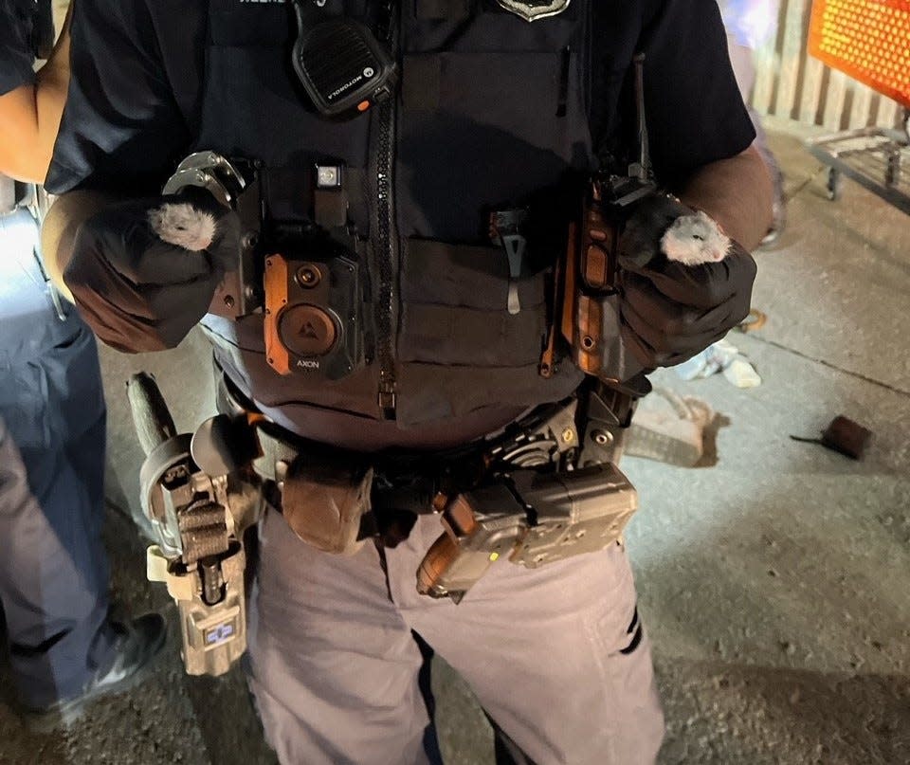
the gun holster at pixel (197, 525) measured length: 0.28 meters.
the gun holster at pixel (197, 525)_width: 0.09 meters.
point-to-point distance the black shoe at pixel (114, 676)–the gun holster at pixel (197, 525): 0.59 meters.
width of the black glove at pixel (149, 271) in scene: 0.11 meters.
